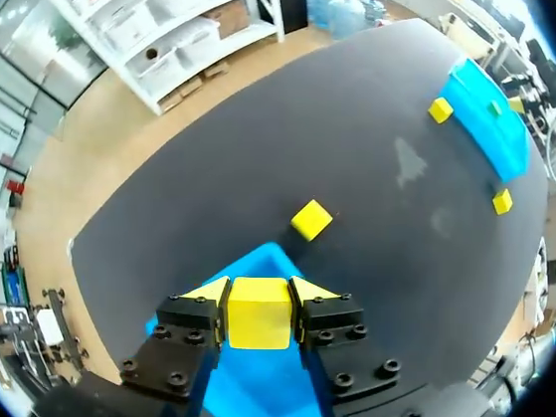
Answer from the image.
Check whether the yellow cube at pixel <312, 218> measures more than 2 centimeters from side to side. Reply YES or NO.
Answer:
YES
